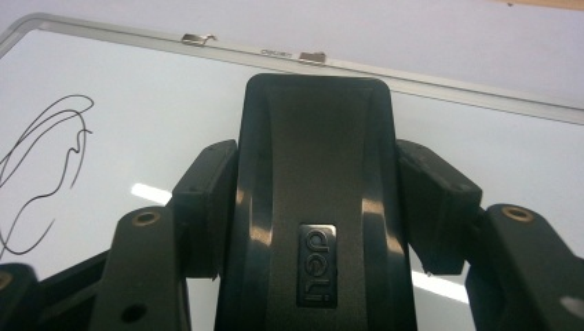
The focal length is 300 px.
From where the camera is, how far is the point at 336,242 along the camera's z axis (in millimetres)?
74

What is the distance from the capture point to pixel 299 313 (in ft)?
0.222

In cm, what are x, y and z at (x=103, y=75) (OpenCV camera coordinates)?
(-13.7, -6.6, 21.8)

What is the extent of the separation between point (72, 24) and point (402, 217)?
0.971ft

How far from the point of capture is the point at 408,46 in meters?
0.225

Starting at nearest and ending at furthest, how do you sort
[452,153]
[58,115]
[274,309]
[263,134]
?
[274,309] < [263,134] < [452,153] < [58,115]

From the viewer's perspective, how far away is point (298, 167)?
8.3 cm

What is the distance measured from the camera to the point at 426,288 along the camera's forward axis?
0.142m

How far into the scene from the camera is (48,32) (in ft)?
0.799

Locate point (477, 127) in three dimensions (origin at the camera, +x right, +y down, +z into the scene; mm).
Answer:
(112, -23, 179)

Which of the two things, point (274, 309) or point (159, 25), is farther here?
point (159, 25)

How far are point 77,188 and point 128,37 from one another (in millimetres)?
129

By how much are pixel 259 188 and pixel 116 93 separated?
0.180 m

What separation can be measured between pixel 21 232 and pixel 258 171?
0.165 metres

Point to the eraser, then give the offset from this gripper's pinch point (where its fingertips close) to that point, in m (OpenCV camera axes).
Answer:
(317, 200), offset (-0.002, 0.003, -0.033)

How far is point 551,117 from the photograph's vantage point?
18.1cm

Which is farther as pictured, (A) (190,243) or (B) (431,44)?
(B) (431,44)

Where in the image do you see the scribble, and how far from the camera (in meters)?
(70, 149), 0.188 meters

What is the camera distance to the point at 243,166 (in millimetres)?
85
